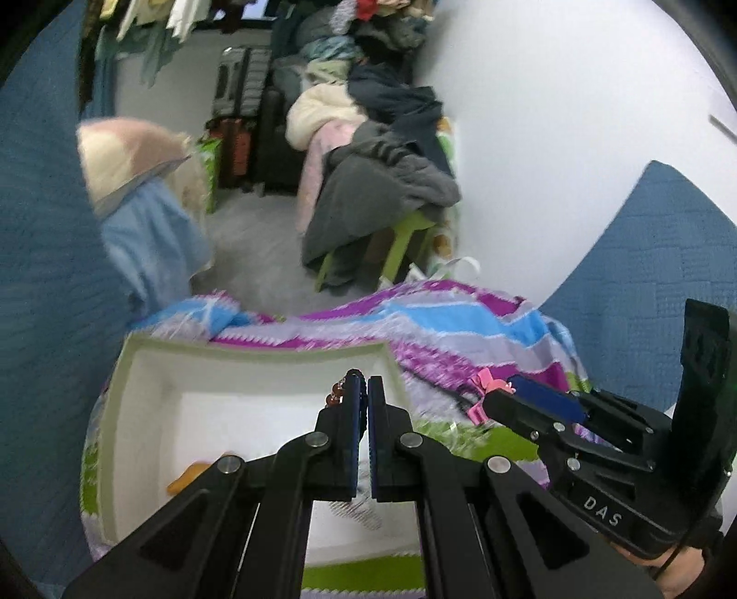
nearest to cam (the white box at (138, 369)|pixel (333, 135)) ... white box at (138, 369)
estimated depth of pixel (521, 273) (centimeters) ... 67.1
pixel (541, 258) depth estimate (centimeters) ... 60.2
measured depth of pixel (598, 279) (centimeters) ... 40.6
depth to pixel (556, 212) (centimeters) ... 54.4
